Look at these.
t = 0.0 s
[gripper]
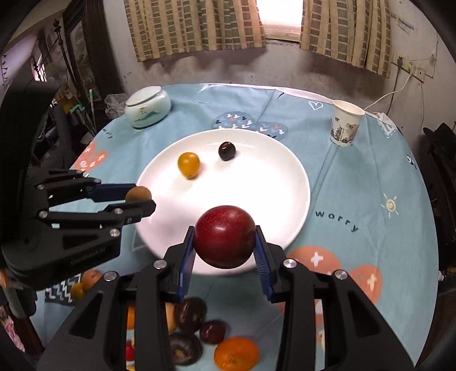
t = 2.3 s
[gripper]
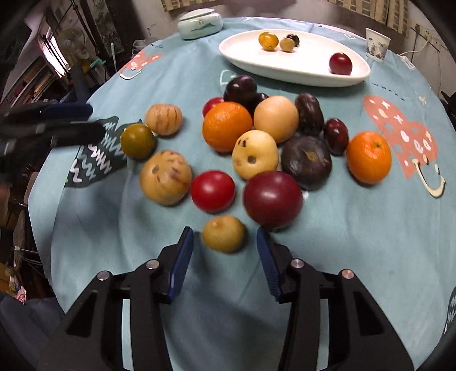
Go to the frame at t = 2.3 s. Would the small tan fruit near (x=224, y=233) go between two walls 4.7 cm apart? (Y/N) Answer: Y.
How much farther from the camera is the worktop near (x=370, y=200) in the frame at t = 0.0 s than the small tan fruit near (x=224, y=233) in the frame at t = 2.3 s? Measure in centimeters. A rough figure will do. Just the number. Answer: 11
